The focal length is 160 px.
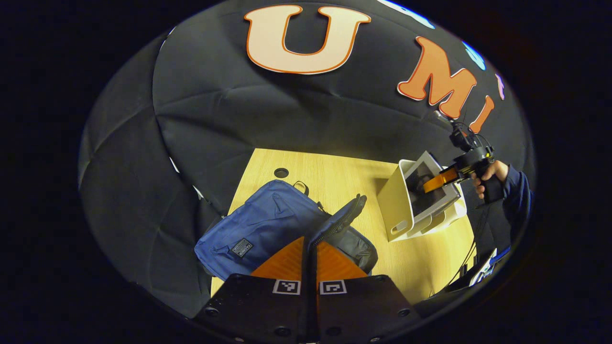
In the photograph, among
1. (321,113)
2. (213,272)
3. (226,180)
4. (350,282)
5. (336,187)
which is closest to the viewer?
(350,282)

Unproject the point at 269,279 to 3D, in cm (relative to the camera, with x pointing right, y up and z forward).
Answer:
(-2.0, -6.9, 6.7)

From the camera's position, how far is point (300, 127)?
0.541 metres

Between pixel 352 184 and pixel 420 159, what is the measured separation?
28.5 centimetres

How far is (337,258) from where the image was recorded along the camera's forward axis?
9.9 cm

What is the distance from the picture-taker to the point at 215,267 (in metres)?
0.215

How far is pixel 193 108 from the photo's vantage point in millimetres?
363

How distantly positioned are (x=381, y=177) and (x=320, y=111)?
419mm

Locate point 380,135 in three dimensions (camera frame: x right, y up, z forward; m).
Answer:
(0.301, 0.177, 0.541)

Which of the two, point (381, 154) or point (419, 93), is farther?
point (381, 154)

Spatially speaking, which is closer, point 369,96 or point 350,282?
point 350,282

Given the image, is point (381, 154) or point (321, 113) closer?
point (321, 113)

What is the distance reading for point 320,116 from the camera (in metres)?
0.490

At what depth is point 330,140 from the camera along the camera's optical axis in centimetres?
59.1

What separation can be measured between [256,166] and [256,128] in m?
0.174

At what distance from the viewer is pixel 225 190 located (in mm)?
732

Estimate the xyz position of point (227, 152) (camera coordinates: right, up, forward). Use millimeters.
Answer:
(-332, 111, 591)

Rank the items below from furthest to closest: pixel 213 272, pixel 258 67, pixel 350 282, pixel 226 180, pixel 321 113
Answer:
1. pixel 226 180
2. pixel 321 113
3. pixel 258 67
4. pixel 213 272
5. pixel 350 282

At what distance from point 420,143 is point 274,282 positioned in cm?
76.2

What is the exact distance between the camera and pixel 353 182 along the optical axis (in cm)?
59.2

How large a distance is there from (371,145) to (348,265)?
23.69 inches

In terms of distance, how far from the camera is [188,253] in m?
0.404

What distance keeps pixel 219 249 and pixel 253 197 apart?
0.168m
